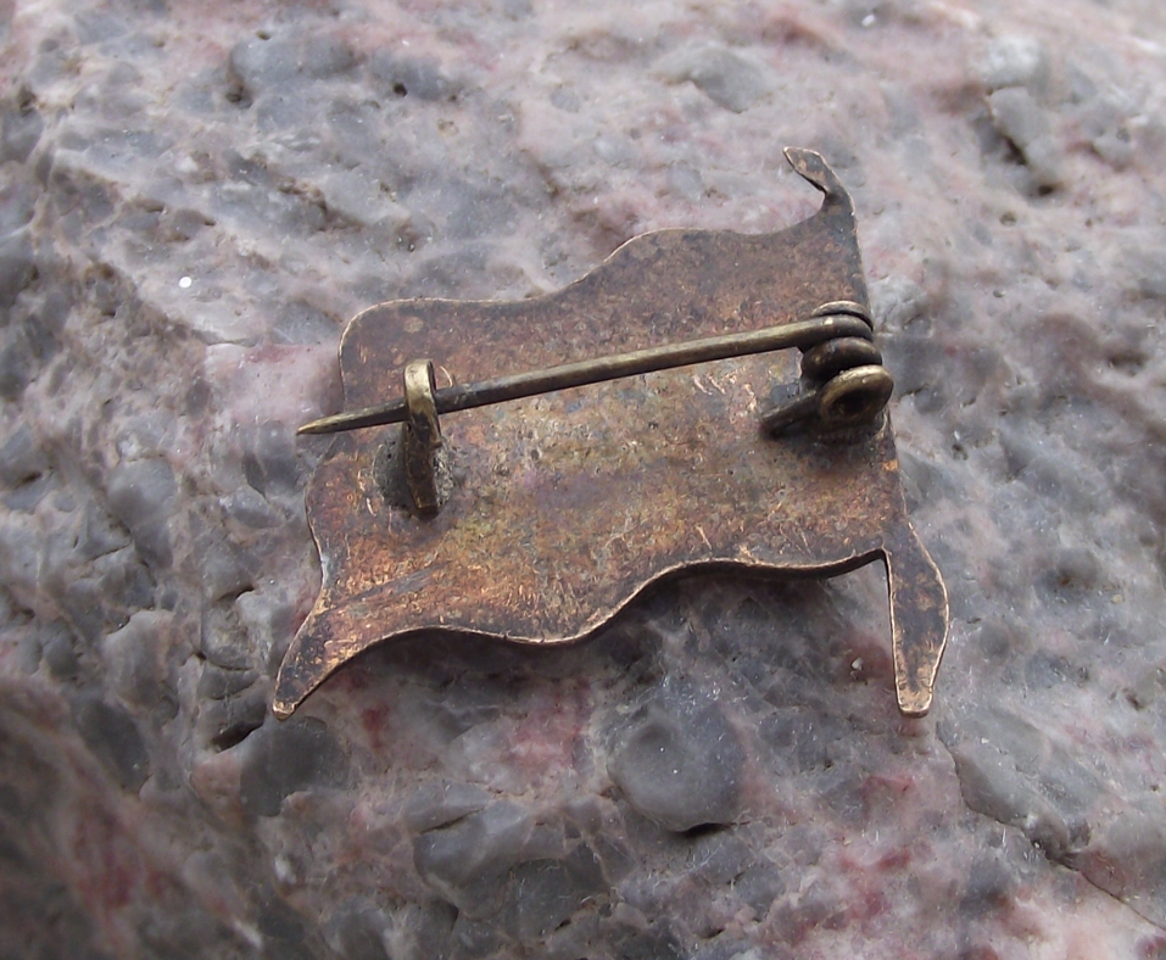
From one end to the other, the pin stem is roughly 2.4 cm.
